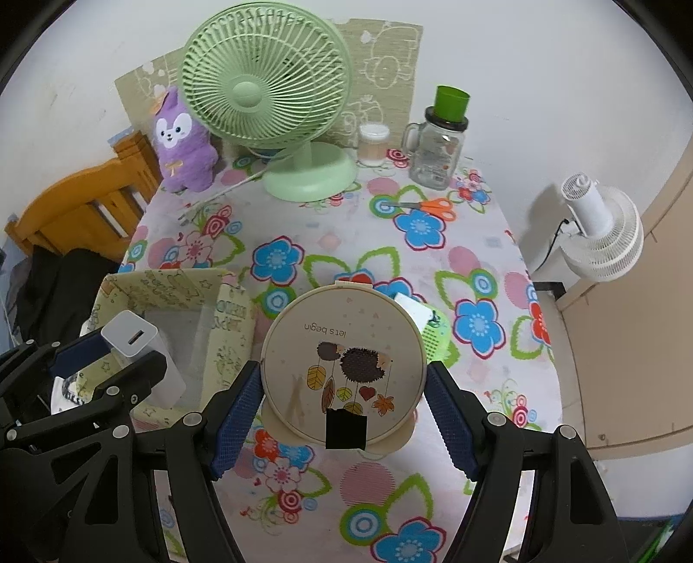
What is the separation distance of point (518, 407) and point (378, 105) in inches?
21.97

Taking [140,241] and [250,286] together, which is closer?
[250,286]

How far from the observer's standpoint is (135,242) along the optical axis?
392 mm

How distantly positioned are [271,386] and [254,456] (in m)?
0.21

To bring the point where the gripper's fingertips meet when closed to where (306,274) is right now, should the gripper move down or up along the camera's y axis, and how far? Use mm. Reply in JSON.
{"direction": "up", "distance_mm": 66}

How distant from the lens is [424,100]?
15.88 inches

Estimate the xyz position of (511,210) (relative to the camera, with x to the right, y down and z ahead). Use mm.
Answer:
(508, -261, 666)

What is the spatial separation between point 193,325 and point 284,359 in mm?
263

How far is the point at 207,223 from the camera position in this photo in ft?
1.32

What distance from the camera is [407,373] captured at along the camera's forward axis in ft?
0.36

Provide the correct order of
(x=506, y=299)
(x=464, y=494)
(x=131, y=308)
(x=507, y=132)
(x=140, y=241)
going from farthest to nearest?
(x=507, y=132), (x=140, y=241), (x=506, y=299), (x=131, y=308), (x=464, y=494)

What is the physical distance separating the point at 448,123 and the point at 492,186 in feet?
1.19

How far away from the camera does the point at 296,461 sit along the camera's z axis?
0.25m

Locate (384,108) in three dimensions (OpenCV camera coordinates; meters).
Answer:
(0.079, -0.368, 0.426)

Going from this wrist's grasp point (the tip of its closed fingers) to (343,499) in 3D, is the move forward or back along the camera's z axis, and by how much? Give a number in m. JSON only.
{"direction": "forward", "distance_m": 0.097}

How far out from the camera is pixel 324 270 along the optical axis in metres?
0.36

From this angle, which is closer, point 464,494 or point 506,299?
point 464,494

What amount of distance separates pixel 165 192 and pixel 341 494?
632 mm

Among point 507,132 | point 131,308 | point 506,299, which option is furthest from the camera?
point 507,132

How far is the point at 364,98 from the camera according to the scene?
0.41 m

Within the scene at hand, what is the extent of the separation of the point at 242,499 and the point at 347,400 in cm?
24.6

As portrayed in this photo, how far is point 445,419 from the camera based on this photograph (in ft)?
0.27

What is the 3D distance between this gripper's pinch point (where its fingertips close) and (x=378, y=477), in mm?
196

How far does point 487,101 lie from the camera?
15.06 inches

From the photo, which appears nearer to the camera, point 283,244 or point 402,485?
point 402,485

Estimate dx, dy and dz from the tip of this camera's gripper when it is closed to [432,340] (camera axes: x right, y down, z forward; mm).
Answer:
(104, 16, 174)

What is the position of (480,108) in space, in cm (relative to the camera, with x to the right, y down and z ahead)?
(28.5, -39.4, 40.3)
